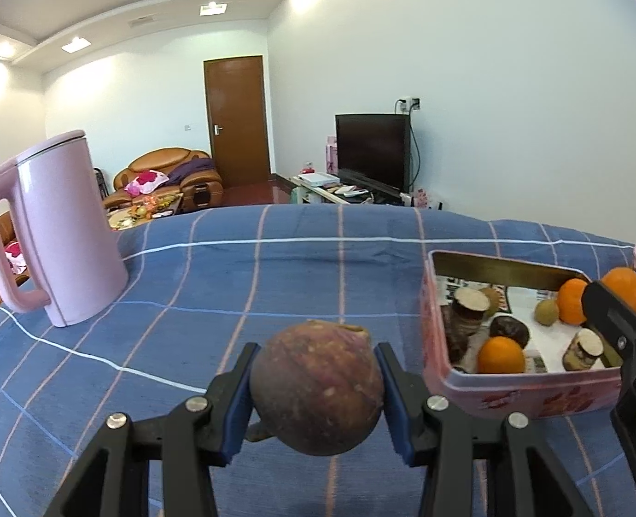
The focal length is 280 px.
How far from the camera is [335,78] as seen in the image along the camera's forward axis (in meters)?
2.099

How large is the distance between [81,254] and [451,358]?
1.264ft

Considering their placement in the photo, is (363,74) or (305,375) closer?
(305,375)

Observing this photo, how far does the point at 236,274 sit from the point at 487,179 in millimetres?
1271

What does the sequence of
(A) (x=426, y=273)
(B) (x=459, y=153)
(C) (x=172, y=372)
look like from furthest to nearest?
(B) (x=459, y=153) > (A) (x=426, y=273) > (C) (x=172, y=372)

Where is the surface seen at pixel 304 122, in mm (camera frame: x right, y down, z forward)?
(-147, -1532, 2912)

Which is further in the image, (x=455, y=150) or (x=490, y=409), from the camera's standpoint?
(x=455, y=150)

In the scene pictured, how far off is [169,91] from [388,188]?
3630mm

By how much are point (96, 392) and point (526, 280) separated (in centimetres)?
42.7

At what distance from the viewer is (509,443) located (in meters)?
0.052

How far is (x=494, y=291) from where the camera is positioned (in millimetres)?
226

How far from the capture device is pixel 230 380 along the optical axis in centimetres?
9.0

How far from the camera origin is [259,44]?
339.2 cm

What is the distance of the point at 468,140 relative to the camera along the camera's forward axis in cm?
116.4

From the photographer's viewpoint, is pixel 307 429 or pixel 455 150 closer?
pixel 307 429

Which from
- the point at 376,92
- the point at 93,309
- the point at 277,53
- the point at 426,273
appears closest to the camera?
the point at 426,273

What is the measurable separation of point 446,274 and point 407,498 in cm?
21.2

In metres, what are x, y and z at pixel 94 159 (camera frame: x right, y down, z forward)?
(-3.253, -1.525, 2.989)

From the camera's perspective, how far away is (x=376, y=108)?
1.755m

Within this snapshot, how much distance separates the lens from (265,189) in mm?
3938

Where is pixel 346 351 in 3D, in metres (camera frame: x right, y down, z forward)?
(0.009, 0.030, 0.088)

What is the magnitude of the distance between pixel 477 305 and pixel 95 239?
40.6 centimetres

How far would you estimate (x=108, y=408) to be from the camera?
0.149 m
